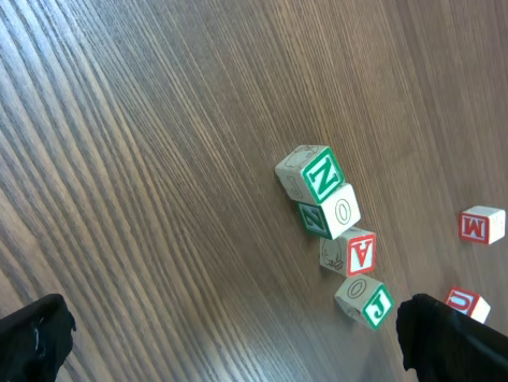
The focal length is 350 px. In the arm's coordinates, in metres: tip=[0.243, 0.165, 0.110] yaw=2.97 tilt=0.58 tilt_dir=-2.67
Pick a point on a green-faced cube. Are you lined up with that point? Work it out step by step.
Green-faced cube: at (329, 218)
Spot straight below the gripper: (137, 223)
Gap right in the picture ≈ 0.122 m
Gap up in the picture ≈ -0.001 m
Picture right, in the arm's axes = (cos(yaw), sin(yaw)) = (cos(2.97), sin(2.97)) = (-0.985, 0.171)
Picture up, in the arm's axes = (-sin(yaw), cos(yaw)) = (-0.171, -0.985)
Move = gap right × picture right + gap up × picture up = 0.122 × (-0.985, 0.171) + (-0.001) × (-0.171, -0.985) = (-0.120, 0.022) m
Goal = tip + move = (0.243, 0.165) + (-0.120, 0.022) = (0.123, 0.187) m
Length of the move = √((-0.120)² + 0.022²) = 0.122 m
Lined up (within 0.02 m)? 0.122 ≥ 0.02, so no
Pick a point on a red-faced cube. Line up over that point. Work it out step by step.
Red-faced cube: at (348, 252)
Spot straight below the gripper: (137, 223)
Gap right in the picture ≈ 0.143 m
Gap up in the picture ≈ -0.028 m
Picture right, in the arm's axes = (cos(yaw), sin(yaw)) = (cos(2.97), sin(2.97)) = (-0.985, 0.171)
Picture up, in the arm's axes = (-sin(yaw), cos(yaw)) = (-0.171, -0.985)
Move = gap right × picture right + gap up × picture up = 0.143 × (-0.985, 0.171) + (-0.028) × (-0.171, -0.985) = (-0.136, 0.052) m
Goal = tip + move = (0.243, 0.165) + (-0.136, 0.052) = (0.107, 0.217) m
Length of the move = √((-0.136)² + 0.052²) = 0.146 m
Lined up already (within 0.02 m)? 0.146 ≥ 0.02, so no
